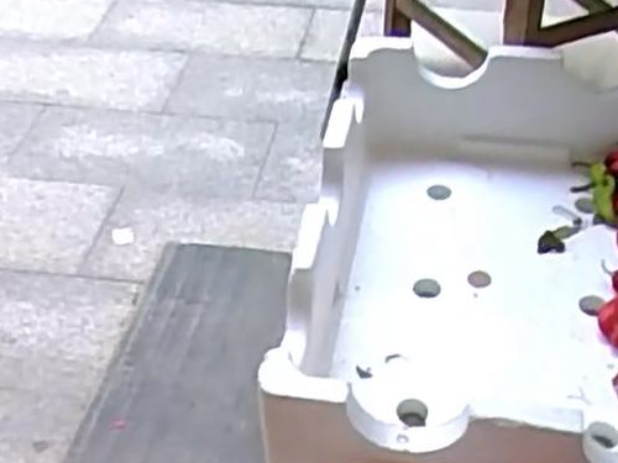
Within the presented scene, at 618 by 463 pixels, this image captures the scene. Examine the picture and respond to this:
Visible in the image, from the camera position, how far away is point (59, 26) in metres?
2.806

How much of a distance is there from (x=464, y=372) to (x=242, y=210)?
120.3 cm

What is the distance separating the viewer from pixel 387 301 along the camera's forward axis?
40.76 inches

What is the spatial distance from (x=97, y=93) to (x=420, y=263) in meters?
1.695

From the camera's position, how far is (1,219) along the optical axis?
6.860 ft

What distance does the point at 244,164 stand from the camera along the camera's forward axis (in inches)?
88.28

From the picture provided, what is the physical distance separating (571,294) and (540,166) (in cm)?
24.6

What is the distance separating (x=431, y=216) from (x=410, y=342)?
228mm

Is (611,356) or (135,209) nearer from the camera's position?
(611,356)

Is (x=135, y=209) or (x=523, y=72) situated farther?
(x=135, y=209)

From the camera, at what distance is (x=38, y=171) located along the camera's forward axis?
7.299 ft

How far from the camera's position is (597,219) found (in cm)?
114.0

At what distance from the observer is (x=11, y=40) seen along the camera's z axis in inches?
105.40

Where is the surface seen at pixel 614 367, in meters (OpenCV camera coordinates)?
(0.315, 0.140, 0.954)

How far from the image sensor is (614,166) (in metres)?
1.181

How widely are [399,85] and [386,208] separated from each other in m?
0.168

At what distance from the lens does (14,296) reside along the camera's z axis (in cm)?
185.7

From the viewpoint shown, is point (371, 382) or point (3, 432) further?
point (3, 432)

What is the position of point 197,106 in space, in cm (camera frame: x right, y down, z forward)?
(-29.6, -33.1, 247.7)

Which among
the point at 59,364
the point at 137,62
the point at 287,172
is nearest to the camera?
the point at 59,364

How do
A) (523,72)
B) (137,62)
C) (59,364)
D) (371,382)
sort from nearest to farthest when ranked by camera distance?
(371,382) → (523,72) → (59,364) → (137,62)

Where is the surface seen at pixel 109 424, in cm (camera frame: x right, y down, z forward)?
(-33.8, 32.6, 159.4)

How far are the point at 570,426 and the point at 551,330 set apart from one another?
0.296m
